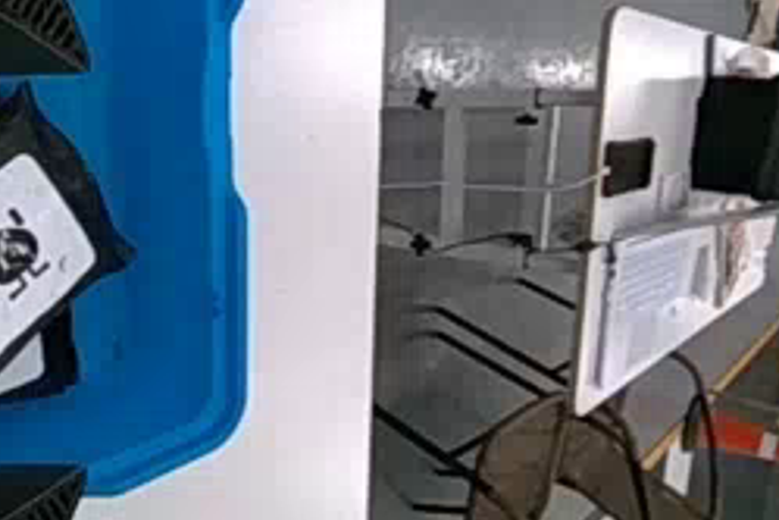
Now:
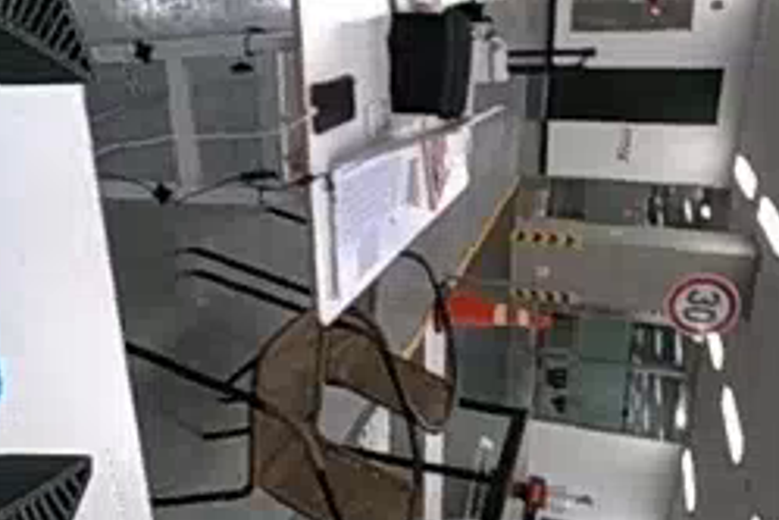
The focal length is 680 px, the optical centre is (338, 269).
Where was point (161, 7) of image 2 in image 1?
[443, 64]
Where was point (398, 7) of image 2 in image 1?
[714, 70]
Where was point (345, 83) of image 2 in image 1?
[644, 146]
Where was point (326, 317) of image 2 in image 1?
[582, 407]
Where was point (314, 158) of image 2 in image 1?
[598, 223]
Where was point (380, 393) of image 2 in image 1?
[616, 505]
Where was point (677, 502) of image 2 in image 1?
out of view
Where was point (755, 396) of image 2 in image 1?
out of view
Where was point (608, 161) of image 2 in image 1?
out of view
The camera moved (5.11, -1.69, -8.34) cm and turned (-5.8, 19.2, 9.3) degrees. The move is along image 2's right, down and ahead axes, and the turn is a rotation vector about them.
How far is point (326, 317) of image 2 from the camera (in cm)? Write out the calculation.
Match in image 1: (582, 407)
Lens distortion: small
Corrected for the turn = (582, 407) rotated by (5.8, -19.2, -9.3) degrees = (356, 310)
Disparity in x = 356 - 326 = 30 px
Pixels from centre = 356 - 338 = 18 px
Depth = (focal length × move right - pixels from centre × move ahead) / disparity = (680 × 5.11 - 18 × (-8.34)) / 30 = (3474.8 - (-150.12)) / 30 = 3624.92 / 30 = 120.8 cm
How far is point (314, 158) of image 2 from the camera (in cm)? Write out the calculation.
Match in image 1: (598, 223)
Lens distortion: small
Corrected for the turn = (598, 223) rotated by (5.8, -19.2, -9.3) degrees = (346, 136)
Disparity in x = 346 - 314 = 32 px
Pixels from centre = 346 - 338 = 8 px
Depth = (focal length × move right - pixels from centre × move ahead) / disparity = (680 × 5.11 - 8 × (-8.34)) / 32 = (3474.8 - (-66.72)) / 32 = 3541.52 / 32 = 110.7 cm
